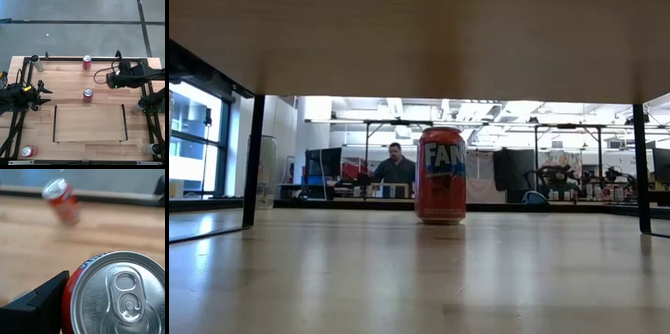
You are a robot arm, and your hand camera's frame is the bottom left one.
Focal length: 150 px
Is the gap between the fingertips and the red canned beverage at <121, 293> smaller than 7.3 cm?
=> Yep.
